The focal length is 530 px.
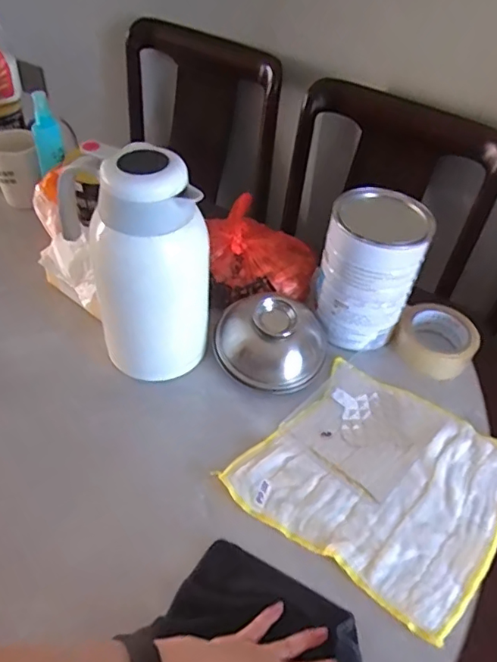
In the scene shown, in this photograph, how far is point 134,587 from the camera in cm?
50.2

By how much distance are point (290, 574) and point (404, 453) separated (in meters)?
0.20

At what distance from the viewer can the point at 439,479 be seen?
60.2 centimetres

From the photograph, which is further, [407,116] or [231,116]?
[231,116]

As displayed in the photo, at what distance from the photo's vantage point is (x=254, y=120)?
117.4cm

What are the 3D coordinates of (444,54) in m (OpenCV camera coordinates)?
(0.393, -0.554, 1.054)

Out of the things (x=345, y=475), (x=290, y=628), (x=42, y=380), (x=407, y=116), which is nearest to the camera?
(x=290, y=628)

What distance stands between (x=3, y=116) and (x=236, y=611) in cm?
87.1

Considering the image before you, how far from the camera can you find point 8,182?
87.7 cm

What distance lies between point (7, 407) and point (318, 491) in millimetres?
389

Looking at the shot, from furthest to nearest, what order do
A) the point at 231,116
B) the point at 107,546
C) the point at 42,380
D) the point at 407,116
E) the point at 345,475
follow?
the point at 231,116, the point at 407,116, the point at 42,380, the point at 345,475, the point at 107,546

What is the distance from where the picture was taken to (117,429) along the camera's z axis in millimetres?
636

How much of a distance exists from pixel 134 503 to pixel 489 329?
878 millimetres

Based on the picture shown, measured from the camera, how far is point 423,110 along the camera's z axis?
38.49 inches

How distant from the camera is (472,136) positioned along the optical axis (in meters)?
0.92

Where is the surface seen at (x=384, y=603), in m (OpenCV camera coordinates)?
(0.132, 0.264, 0.509)

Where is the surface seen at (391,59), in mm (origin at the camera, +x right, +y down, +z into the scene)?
(294, -559, 1081)

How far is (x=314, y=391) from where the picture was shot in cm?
67.0

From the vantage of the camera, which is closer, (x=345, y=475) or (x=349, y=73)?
(x=345, y=475)

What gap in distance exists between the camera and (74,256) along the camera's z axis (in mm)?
708

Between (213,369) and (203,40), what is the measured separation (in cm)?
80.9

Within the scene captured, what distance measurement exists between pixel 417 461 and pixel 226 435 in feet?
0.74

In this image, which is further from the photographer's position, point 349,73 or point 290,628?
point 349,73
